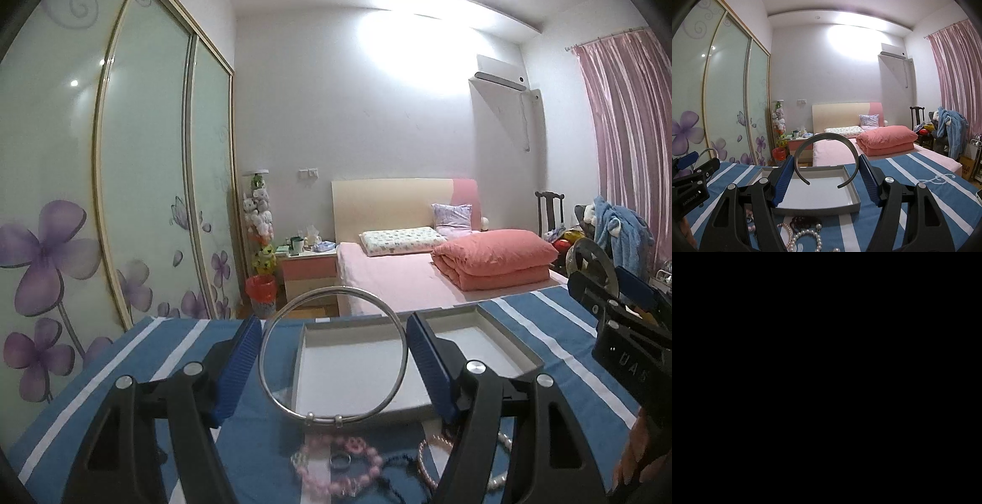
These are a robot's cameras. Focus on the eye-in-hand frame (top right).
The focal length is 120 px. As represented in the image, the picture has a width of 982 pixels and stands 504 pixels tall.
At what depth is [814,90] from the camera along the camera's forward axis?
7.524ft

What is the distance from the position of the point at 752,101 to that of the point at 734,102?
47.7 cm

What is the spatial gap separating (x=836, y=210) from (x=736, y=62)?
176.7 cm

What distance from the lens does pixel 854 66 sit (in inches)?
89.85

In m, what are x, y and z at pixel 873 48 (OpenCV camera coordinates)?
(1.102, -1.831, 2.244)

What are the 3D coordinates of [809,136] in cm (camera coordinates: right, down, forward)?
(-31.7, 19.6, 212.2)

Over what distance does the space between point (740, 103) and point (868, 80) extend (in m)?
2.402

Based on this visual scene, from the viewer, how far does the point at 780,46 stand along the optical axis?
2085 millimetres

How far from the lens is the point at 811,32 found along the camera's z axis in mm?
2092

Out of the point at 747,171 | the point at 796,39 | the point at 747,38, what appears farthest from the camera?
the point at 796,39

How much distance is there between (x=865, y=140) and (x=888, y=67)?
6.943 ft

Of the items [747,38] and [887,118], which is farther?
[887,118]

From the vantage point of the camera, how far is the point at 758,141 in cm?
169.2

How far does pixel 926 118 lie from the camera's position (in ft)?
6.878

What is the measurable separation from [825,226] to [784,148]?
2.090 meters

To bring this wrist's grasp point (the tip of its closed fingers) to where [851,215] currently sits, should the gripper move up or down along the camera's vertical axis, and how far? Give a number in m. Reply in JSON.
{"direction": "down", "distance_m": 0.174}

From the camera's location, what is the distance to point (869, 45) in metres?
2.225

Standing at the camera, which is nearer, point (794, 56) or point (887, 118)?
point (794, 56)

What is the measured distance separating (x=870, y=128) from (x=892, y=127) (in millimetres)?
760

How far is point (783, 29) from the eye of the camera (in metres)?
2.017

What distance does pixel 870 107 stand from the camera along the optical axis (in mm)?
2345

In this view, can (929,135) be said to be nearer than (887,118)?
Yes

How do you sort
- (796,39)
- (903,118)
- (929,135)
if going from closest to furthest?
(929,135)
(796,39)
(903,118)

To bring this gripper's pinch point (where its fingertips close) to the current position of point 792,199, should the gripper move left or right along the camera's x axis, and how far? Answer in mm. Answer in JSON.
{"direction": "left", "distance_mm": 101}

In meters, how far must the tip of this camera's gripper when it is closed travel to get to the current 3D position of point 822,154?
1.312

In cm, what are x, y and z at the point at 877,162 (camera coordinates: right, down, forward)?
(22.6, 16.2, 48.2)

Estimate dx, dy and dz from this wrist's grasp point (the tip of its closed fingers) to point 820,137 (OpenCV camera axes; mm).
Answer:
(-9, -23, 11)
